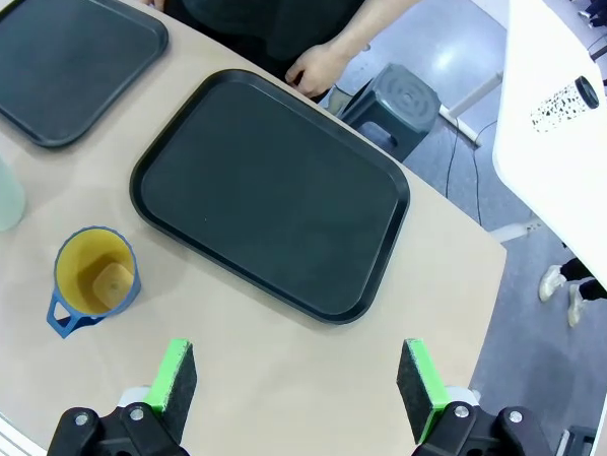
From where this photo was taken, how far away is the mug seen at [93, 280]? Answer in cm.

36.6 cm

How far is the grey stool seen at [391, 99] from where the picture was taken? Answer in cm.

124.5 cm

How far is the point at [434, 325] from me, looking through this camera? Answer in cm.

51.2 cm

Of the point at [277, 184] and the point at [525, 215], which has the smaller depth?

the point at [277, 184]

